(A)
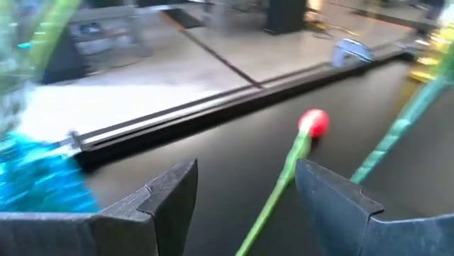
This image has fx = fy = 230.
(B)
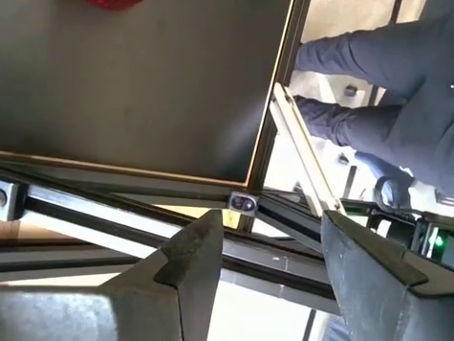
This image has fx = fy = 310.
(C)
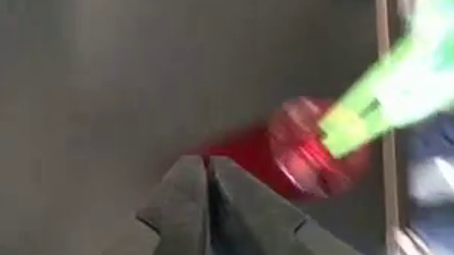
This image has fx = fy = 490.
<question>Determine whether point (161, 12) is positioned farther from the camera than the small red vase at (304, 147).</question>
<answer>yep</answer>
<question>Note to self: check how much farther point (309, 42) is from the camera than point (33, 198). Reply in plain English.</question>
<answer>My estimate is 0.13 meters.</answer>
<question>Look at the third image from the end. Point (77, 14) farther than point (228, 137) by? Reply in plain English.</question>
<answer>2.15 meters, approximately.</answer>
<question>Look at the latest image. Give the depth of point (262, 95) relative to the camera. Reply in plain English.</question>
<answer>The camera is 0.40 meters from point (262, 95).</answer>
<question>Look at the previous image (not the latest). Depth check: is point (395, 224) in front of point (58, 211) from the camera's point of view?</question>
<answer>nope</answer>
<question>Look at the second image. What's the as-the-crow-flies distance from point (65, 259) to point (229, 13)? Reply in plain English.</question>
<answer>They're about 0.23 meters apart.</answer>
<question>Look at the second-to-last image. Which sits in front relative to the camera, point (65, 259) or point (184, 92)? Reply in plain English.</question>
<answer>That's point (65, 259).</answer>
